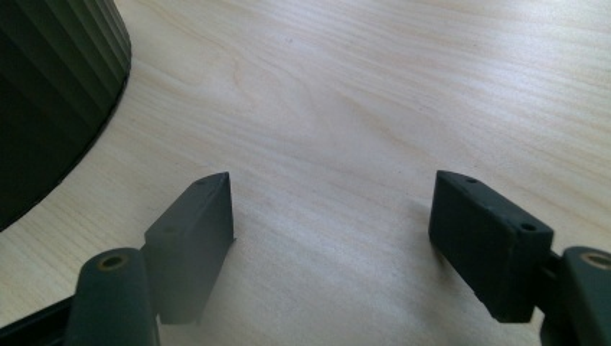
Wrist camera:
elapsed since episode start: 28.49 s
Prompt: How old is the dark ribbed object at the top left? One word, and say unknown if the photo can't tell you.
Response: Unknown

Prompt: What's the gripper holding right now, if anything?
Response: Nothing, the jaws are open and empty.

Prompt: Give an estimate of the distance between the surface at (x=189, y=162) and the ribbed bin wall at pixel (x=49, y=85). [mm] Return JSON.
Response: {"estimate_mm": 52}

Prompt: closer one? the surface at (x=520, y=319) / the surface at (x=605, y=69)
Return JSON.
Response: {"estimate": "surface at (x=520, y=319)"}

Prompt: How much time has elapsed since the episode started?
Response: 28.49 s

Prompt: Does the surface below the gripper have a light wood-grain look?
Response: Yes, it's a pale surface with visible wood grain.

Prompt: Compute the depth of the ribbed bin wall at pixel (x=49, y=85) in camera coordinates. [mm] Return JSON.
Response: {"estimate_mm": 106}

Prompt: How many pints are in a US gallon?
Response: There are 8 US pints in a US gallon.

